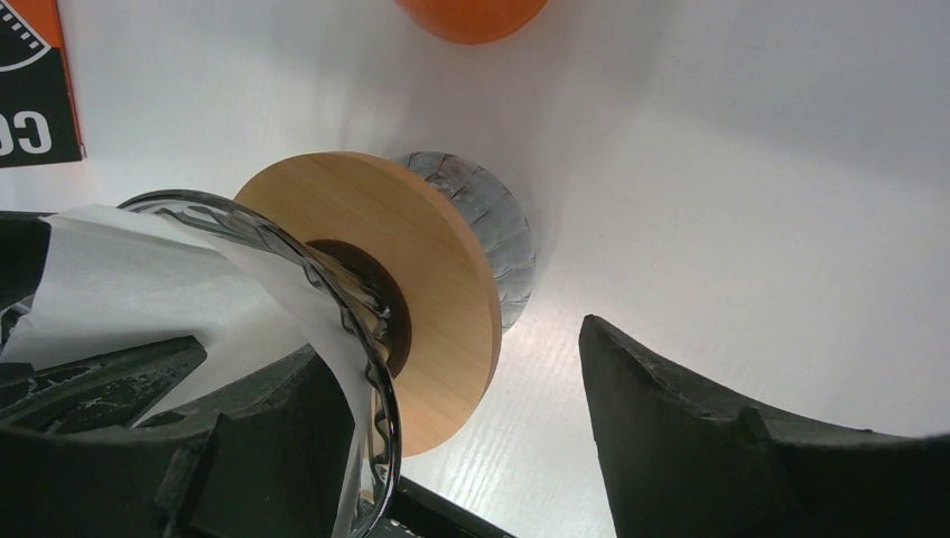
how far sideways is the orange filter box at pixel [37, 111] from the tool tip Just about 0.298 metres to the left.
